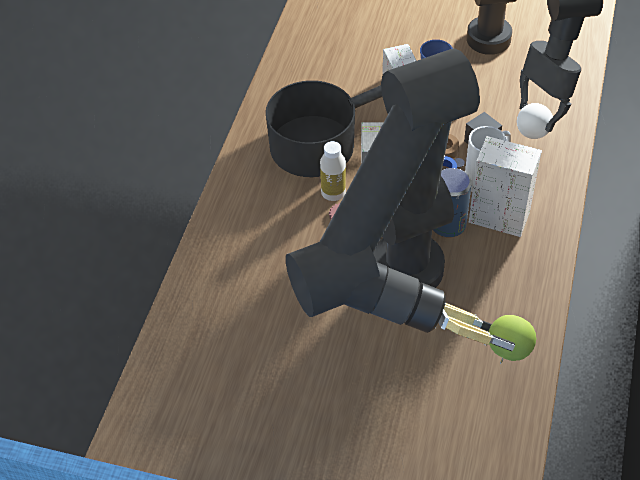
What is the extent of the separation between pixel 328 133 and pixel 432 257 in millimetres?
385

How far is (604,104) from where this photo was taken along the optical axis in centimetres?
312.9

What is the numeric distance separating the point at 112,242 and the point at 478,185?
4.099 feet

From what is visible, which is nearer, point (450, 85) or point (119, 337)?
point (450, 85)

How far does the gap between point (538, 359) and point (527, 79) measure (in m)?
0.546

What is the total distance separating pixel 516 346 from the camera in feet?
5.189

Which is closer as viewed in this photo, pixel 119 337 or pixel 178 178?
pixel 119 337

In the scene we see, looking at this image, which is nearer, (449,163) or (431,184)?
(431,184)

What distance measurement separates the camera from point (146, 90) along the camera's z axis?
10.541 feet

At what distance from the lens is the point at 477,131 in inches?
78.67

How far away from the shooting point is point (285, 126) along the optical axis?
7.101 ft

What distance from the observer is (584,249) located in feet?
9.183

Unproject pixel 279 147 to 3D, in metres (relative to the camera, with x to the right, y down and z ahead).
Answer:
(-0.076, -0.174, 2.051)

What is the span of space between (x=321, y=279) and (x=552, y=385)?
48.9cm

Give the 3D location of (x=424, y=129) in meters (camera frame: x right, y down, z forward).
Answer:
(0.147, -0.155, 1.533)

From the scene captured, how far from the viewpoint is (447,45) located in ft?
7.182

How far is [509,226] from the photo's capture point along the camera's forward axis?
1.967 m

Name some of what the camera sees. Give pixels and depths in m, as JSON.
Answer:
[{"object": "ball", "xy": [533, 120], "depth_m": 2.010}, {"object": "pot", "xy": [312, 122], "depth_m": 2.169}]
